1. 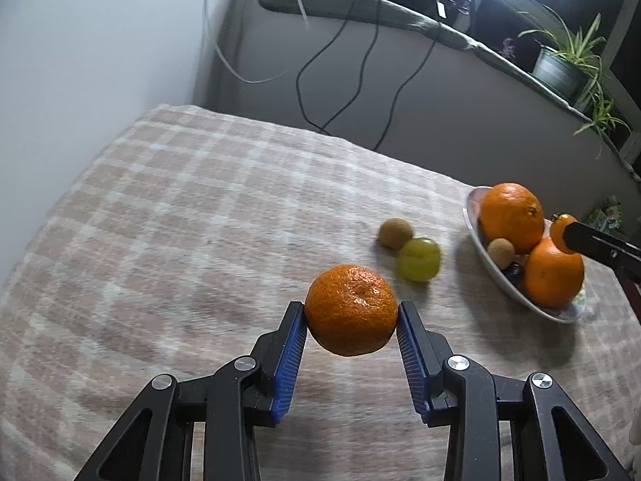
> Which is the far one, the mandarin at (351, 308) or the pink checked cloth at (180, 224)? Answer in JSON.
{"answer": "pink checked cloth"}
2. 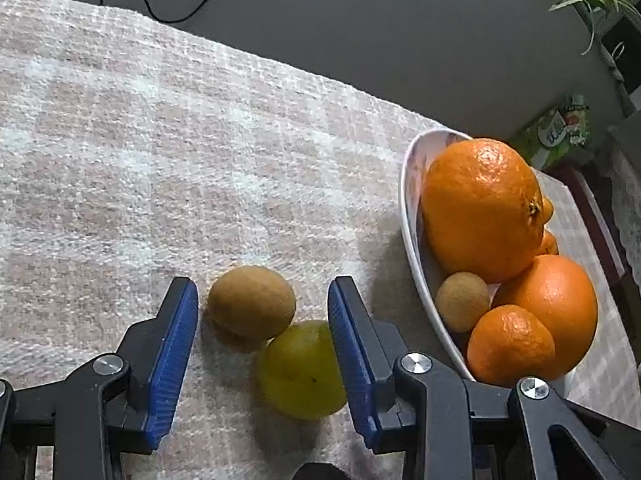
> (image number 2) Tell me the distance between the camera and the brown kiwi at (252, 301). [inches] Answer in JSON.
{"answer_in": 4.8}
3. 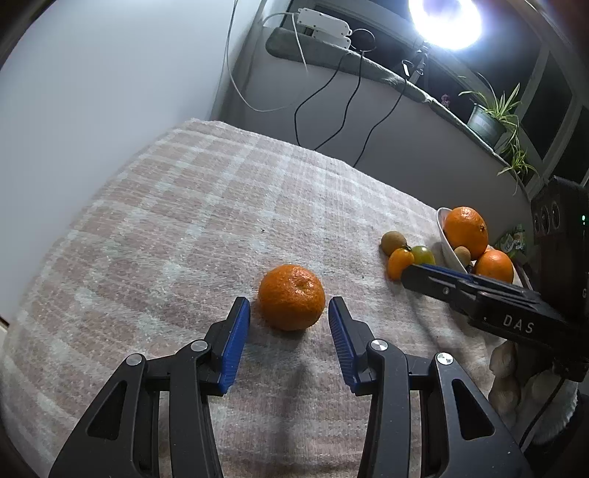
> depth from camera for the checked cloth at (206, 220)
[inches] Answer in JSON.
{"answer_in": 6.6}
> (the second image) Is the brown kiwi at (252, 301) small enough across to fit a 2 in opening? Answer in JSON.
{"answer": true}
